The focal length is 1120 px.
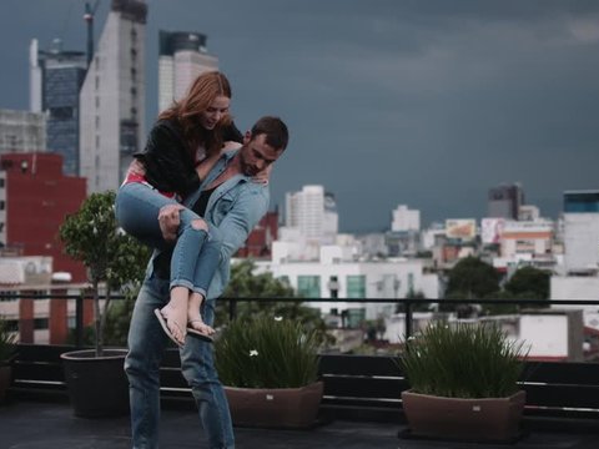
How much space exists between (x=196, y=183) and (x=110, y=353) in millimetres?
3626

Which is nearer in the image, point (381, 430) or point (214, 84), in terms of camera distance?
point (214, 84)

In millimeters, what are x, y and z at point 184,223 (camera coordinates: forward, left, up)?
(3862, 400, 2)

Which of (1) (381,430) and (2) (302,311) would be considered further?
(2) (302,311)

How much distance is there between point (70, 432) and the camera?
6.56m

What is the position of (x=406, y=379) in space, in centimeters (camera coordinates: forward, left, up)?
(654, -62, -91)

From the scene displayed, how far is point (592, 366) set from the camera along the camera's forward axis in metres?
6.56

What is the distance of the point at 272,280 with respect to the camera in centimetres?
5327

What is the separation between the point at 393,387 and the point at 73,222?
247cm

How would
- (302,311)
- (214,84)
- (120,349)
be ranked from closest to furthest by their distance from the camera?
(214,84)
(120,349)
(302,311)

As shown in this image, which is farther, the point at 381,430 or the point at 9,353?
the point at 9,353

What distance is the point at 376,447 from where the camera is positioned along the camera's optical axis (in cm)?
600

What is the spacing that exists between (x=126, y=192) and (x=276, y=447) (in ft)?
8.02

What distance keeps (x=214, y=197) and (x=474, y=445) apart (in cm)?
260

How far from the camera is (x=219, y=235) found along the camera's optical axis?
395cm

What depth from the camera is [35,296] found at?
872cm

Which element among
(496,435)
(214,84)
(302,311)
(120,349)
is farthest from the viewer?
(302,311)

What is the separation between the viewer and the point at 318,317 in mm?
52089

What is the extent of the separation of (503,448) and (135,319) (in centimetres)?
257

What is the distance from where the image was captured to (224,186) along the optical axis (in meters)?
4.12

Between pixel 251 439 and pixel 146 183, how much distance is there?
260 cm

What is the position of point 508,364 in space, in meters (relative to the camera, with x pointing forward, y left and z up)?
(6.08, -1.13, -0.76)

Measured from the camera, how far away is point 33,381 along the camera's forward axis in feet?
26.3
